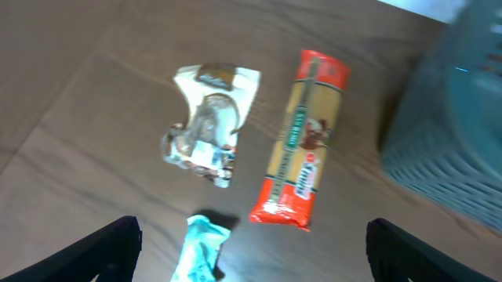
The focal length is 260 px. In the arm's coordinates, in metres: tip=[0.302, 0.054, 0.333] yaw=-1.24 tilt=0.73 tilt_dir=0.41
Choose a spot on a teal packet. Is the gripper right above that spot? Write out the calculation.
Teal packet: at (206, 236)
Spot straight below the gripper: (265, 216)
Error right in the picture ≈ -0.088 m
Error up in the picture ≈ -0.029 m
Picture right, in the arm's axes = (cos(yaw), sin(yaw)) = (cos(-1.24), sin(-1.24)) = (0.325, -0.946)
Picture up, in the arm's axes = (-sin(yaw), cos(yaw)) = (0.946, 0.325)
Move = error right * picture right + error up * picture up = -0.088 * (0.325, -0.946) + (-0.029) * (0.946, 0.325) = (-0.056, 0.074) m
New position = tip + move = (0.302, 0.054) + (-0.056, 0.074) = (0.246, 0.128) m
Length of the move = sqrt((-0.056)^2 + 0.074^2) = 0.093 m
Lined up (within 0.02 m)? 0.093 >= 0.02, so no
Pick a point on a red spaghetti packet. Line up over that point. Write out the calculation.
Red spaghetti packet: at (283, 207)
Spot straight below the gripper: (265, 216)
Error right in the picture ≈ 0.028 m
Error up in the picture ≈ 0.014 m
Picture right, in the arm's axes = (cos(yaw), sin(yaw)) = (cos(-1.24), sin(-1.24)) = (0.325, -0.946)
Picture up, in the arm's axes = (-sin(yaw), cos(yaw)) = (0.946, 0.325)
Move = error right * picture right + error up * picture up = 0.028 * (0.325, -0.946) + 0.014 * (0.946, 0.325) = (0.022, -0.022) m
New position = tip + move = (0.302, 0.054) + (0.022, -0.022) = (0.324, 0.032) m
Length of the move = sqrt(0.022^2 + (-0.022)^2) = 0.031 m
Already lined up (within 0.02 m)? 0.031 >= 0.02, so no
